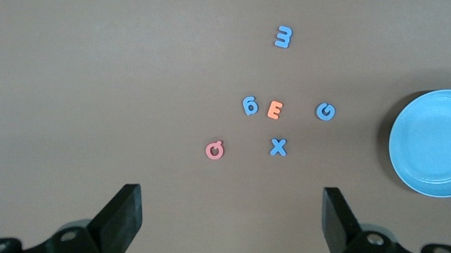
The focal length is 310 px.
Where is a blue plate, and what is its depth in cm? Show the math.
Location: (445, 142)
Opposite edges: (445, 90), (445, 197)
Size in the image = 197 - 90 = 107 px
Actual size ≈ 19.7 cm
Depth = focal length · actual size / size in the image = 310 · 19.7 / 107 = 57.1 cm
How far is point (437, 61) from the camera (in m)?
0.56
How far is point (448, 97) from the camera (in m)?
0.55
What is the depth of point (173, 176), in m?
0.60
